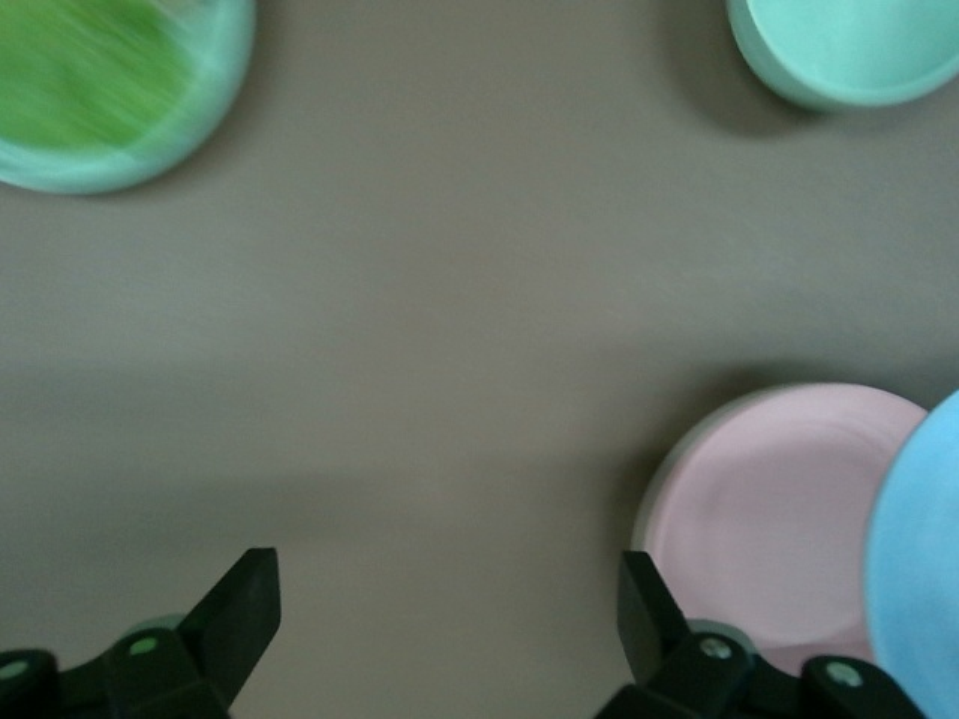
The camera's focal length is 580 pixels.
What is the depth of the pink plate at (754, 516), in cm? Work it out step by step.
Actual size ≈ 14.7 cm
Edge pixels: (744, 631), (799, 386)
Size in the image = √((799 − 744)² + (631 − 386)²) = 251 px
Depth = focal length × actual size / size in the image = 580 × 14.7 / 251 = 34.0 cm
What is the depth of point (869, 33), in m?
0.319
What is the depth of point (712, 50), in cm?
32.9
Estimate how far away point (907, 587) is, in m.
0.258
